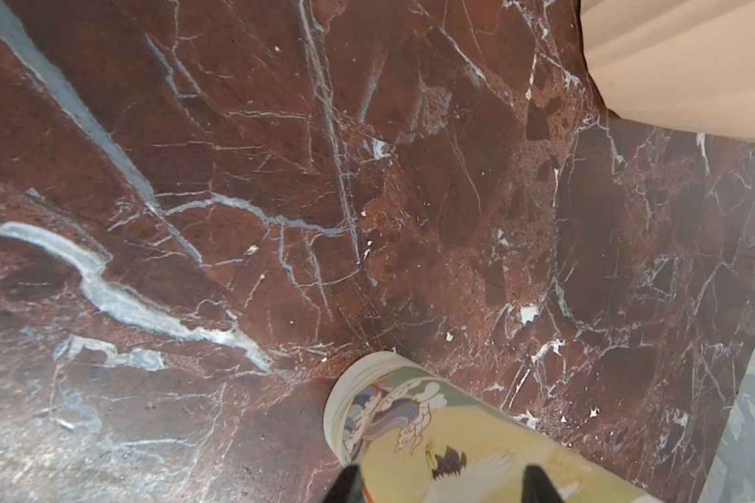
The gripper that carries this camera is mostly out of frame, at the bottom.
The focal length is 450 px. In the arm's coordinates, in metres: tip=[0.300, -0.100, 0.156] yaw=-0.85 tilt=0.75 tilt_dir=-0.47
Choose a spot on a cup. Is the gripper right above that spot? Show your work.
Cup: at (442, 456)
Spot straight below the gripper: (229, 299)
Gap right in the image: about 0.048 m
Gap up in the image: about -0.047 m
Image right, in the arm's axes = (cos(yaw), sin(yaw)) = (cos(-0.85), sin(-0.85)) = (0.660, -0.751)
Image up, in the arm's axes = (-sin(yaw), cos(yaw)) = (0.751, 0.660)
Move = gap right * image right + gap up * image up = 0.048 * (0.660, -0.751) + (-0.047) * (0.751, 0.660) = (-0.004, -0.067) m
Target = tip + move = (0.300, -0.100) + (-0.004, -0.067) = (0.296, -0.167) m
Length of the move = sqrt((-0.004)^2 + (-0.067)^2) = 0.067 m
Lined up (within 0.02 m)? 0.067 >= 0.02, so no
